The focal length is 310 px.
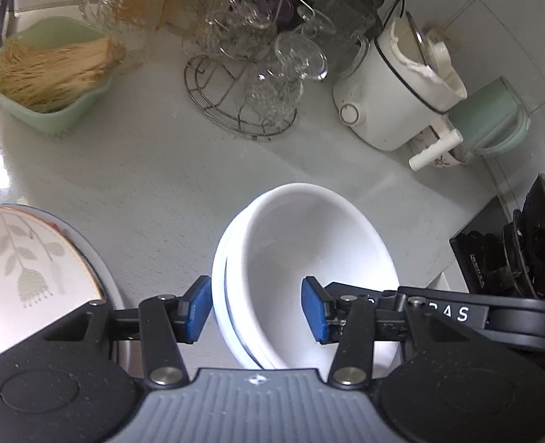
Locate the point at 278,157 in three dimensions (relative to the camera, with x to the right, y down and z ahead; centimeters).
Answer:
(0.8, -8.2, 39.2)

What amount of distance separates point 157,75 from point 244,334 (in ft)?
1.168

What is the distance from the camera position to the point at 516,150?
75.7cm

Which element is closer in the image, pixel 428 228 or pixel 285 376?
pixel 285 376

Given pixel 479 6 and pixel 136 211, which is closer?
pixel 136 211

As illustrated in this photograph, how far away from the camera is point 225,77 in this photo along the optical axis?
0.400m

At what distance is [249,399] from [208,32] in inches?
14.66

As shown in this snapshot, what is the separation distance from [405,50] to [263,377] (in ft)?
1.501

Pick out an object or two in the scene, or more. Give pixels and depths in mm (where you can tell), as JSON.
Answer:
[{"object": "green jug", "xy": [492, 120], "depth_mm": 585}, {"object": "white cooker", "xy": [397, 91], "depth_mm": 403}, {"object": "black stove", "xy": [530, 249]}, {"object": "grey counter", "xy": [127, 166], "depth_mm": 289}]

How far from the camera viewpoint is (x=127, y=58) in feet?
1.008

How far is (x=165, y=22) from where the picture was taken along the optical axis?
1.253ft

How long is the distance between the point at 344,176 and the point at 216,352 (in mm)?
300

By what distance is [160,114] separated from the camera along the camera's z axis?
1.085 feet

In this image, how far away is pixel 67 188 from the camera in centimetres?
24.9

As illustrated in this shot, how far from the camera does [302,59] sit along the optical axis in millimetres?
283

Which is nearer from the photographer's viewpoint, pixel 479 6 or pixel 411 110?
pixel 411 110

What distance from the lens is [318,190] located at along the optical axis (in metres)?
0.172

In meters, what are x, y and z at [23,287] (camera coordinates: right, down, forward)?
(-0.193, 0.053, 0.180)
